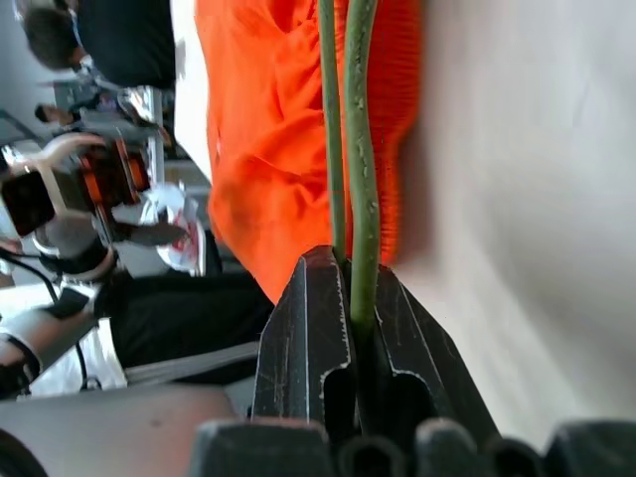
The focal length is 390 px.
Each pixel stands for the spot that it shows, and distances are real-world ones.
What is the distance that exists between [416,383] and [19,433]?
1.096 ft

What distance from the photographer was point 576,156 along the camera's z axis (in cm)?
9.6

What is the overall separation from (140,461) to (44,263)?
0.723 feet

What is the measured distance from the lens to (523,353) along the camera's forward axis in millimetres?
115

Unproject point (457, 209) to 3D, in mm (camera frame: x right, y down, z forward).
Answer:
(50, -10, 135)

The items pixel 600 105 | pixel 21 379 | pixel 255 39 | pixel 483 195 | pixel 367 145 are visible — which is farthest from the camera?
pixel 21 379

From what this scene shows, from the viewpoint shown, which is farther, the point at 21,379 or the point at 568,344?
the point at 21,379

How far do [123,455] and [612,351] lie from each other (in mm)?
298

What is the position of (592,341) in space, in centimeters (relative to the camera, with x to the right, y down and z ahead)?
(6.9, 2.6, 9.6)

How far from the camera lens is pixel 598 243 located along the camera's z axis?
0.305 ft

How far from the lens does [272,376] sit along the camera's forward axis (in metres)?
0.059

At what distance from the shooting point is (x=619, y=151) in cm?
8.7

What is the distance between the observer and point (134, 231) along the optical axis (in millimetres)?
292

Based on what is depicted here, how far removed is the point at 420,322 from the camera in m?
0.066

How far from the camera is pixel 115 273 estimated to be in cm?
43.5

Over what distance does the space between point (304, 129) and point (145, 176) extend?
0.526ft

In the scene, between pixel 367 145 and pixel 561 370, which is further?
pixel 561 370
